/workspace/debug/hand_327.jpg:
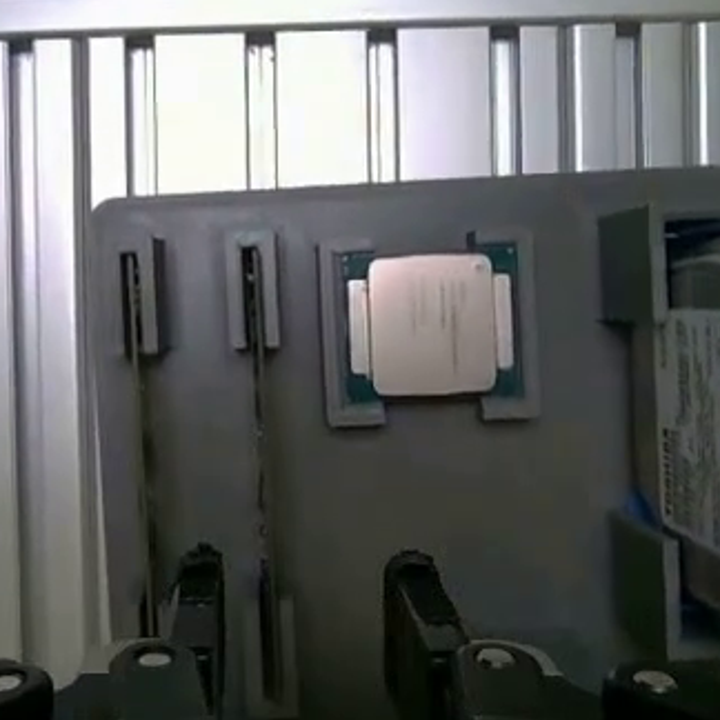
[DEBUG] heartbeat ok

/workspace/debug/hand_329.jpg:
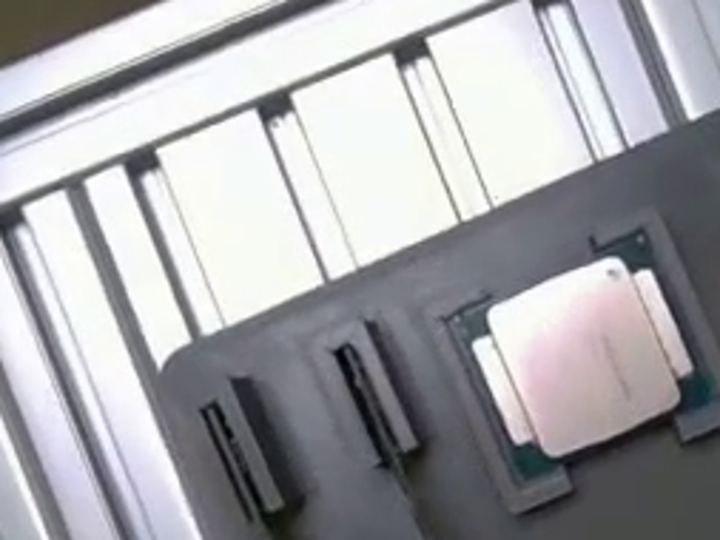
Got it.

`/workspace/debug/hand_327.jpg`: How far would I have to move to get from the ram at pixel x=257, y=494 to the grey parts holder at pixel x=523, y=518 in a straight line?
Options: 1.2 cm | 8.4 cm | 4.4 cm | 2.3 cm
8.4 cm
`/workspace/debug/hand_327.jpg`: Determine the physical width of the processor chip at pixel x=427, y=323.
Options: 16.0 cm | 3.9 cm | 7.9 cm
3.9 cm
